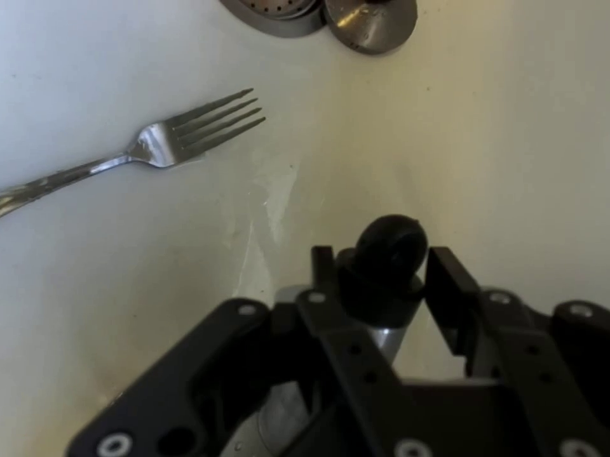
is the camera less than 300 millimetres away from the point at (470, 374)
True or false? True
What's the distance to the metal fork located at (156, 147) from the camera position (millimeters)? 268
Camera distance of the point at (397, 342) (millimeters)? 177
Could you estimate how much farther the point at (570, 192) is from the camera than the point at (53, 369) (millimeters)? 188
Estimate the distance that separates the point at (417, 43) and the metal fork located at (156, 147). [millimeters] 223
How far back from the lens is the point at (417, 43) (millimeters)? 368
